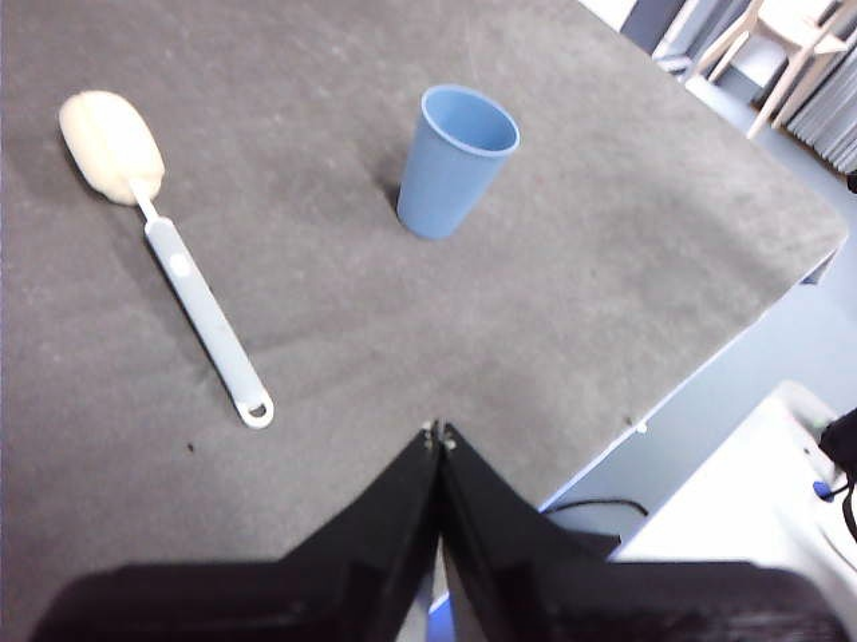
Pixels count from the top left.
forward end effector travel left to the grey handle at (251, 400) (mm): 217
forward gap from the jaw tips along the tool axis to the cup at (447, 174) (mm): 371
the grey handle at (251, 400) left-right offset relative to the gripper (mm): left 115
